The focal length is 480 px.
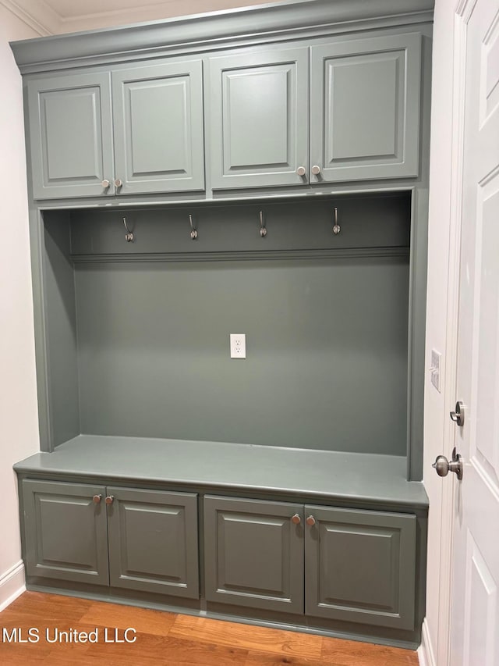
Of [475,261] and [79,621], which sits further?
[79,621]

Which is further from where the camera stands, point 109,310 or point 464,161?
point 109,310

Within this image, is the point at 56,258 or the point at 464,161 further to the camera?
the point at 56,258

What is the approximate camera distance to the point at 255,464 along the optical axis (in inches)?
87.3

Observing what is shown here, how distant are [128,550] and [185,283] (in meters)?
1.31

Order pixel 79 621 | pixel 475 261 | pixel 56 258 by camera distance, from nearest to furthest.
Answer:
pixel 475 261
pixel 79 621
pixel 56 258

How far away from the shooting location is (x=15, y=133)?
2.23 meters

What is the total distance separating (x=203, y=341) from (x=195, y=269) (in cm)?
38

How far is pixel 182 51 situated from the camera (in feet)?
6.75

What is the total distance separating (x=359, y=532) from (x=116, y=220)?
6.25 feet

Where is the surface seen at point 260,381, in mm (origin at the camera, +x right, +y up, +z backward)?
(58, -248, -2449)

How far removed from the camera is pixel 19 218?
228cm

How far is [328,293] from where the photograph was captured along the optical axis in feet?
7.66

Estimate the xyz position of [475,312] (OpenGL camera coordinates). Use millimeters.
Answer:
(557, 50, -1178)

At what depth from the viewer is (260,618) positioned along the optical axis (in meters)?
2.07

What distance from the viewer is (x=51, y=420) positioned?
242 centimetres

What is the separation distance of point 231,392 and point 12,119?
166cm

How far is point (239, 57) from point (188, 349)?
138 cm

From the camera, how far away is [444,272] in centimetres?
156

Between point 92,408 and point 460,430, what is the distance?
2.00 metres

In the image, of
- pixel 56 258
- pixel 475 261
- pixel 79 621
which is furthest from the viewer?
pixel 56 258

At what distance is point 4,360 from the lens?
86.4 inches

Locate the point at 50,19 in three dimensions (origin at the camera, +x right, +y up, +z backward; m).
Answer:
(-1.02, 1.61, -2.46)
